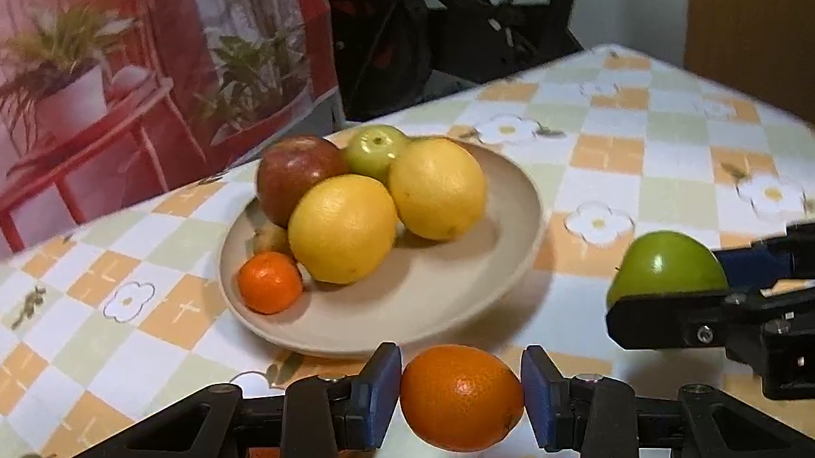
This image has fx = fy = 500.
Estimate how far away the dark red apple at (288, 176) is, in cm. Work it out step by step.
Actual size ≈ 6.0 cm
Edge pixels: (259, 203), (328, 141)
Apparent size = √((328 - 259)² + (203 - 141)²) = 93 px
Depth = focal length · actual size / apparent size = 500 · 6.0 / 93 = 32.3 cm
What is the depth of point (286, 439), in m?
0.079
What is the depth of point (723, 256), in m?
0.200
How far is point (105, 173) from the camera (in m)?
0.715
